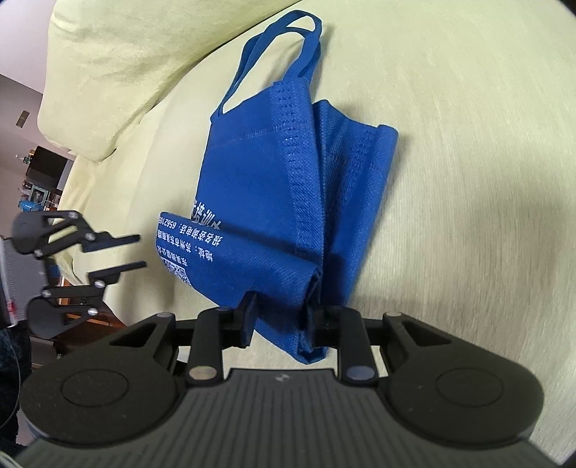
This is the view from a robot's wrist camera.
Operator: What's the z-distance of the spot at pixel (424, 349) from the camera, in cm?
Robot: about 6.1 cm
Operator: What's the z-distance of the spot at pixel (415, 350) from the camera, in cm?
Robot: about 6.1 cm
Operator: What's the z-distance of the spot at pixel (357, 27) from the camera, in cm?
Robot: about 25.4 cm
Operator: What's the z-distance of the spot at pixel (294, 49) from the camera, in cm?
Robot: about 31.5 cm
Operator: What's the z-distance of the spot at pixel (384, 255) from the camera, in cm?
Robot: about 16.7 cm
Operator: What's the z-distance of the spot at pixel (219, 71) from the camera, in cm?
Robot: about 46.3 cm
